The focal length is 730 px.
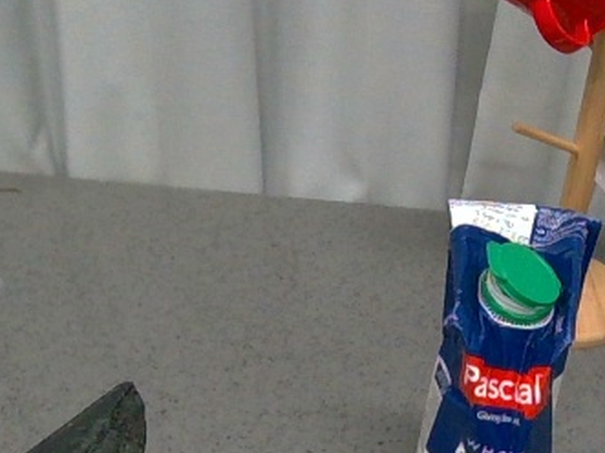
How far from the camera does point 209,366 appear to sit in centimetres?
52.0

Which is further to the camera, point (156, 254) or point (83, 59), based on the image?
point (83, 59)

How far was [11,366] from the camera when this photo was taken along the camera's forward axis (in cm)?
52.3

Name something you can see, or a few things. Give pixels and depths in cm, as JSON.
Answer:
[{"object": "milk", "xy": [496, 404], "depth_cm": 27.2}]

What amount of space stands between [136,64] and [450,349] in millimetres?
507

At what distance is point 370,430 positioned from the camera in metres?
0.46

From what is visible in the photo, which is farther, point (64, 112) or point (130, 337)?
point (64, 112)

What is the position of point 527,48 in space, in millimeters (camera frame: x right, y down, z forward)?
(189, -149, 607)

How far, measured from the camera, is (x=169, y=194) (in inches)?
29.34

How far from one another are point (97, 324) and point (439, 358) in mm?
338

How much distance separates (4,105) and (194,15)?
22.1cm

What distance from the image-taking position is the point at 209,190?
0.75 m

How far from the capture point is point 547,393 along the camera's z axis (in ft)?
0.89

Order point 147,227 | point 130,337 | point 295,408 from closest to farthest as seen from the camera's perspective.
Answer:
point 295,408 < point 130,337 < point 147,227

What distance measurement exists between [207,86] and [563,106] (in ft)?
1.07

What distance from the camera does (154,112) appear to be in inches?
28.56

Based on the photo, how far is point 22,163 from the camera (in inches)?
30.83

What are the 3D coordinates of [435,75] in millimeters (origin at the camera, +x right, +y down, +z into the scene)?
(118, -132, 645)
